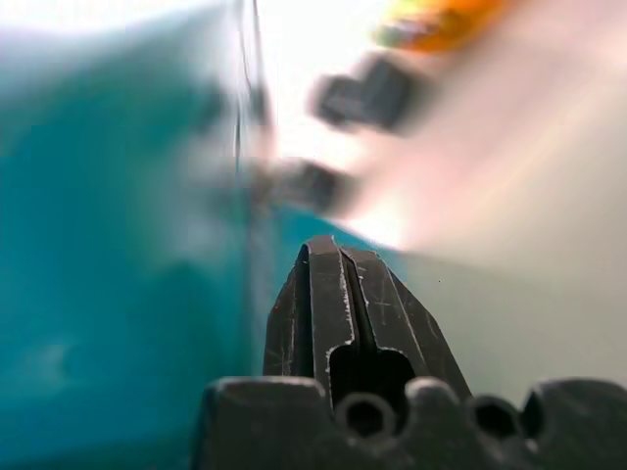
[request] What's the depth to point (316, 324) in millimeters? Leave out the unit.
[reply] 64
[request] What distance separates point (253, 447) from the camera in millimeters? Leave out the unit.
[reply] 48
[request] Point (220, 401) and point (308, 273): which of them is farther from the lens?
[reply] point (308, 273)
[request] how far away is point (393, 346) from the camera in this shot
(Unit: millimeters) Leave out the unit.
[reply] 61
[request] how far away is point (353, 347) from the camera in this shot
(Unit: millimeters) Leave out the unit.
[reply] 62
